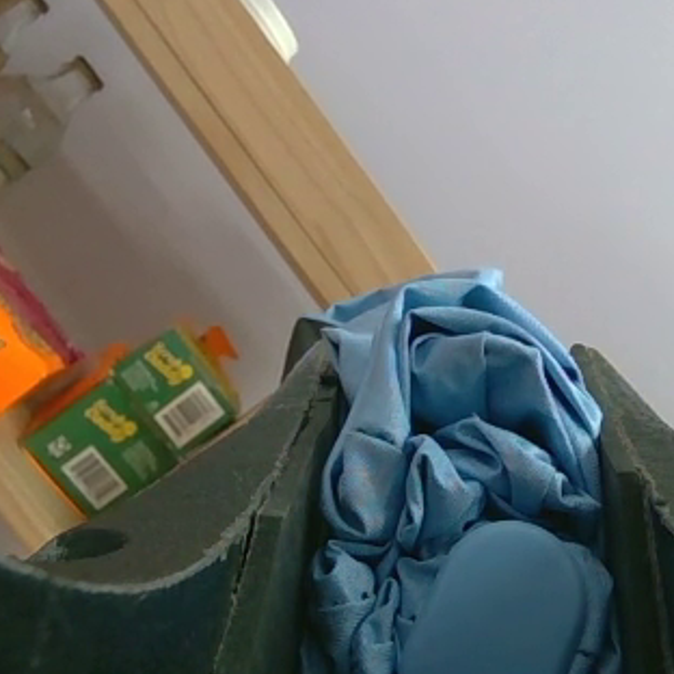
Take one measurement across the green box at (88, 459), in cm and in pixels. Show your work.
Actual size ≈ 6.5 cm
Opposite edges: (58, 483), (144, 417)
Size in pixels = √((144 − 58)² + (483 − 417)²) = 108 px
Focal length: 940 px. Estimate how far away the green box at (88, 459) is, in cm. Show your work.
Distance from the camera = focal length × actual size ÷ size in pixels = 940 × 6.5 ÷ 108 = 56.6 cm
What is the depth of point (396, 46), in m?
0.83
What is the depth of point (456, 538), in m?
0.10
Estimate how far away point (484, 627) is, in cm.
9.1
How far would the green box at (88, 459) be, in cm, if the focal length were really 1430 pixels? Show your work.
Distance from the camera = focal length × actual size ÷ size in pixels = 1430 × 6.5 ÷ 108 = 86.1 cm
